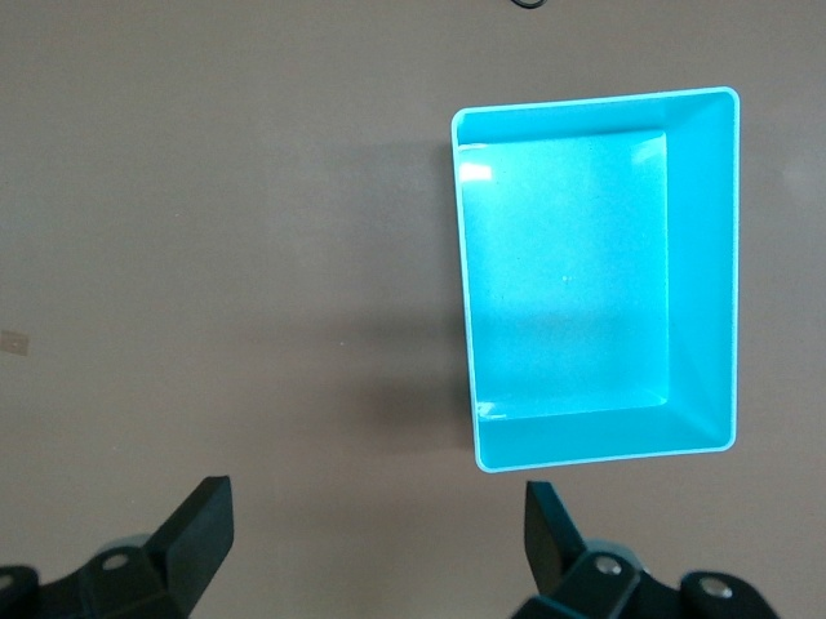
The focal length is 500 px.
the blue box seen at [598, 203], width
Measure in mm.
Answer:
254 millimetres
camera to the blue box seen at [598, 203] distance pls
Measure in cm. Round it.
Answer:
52 centimetres
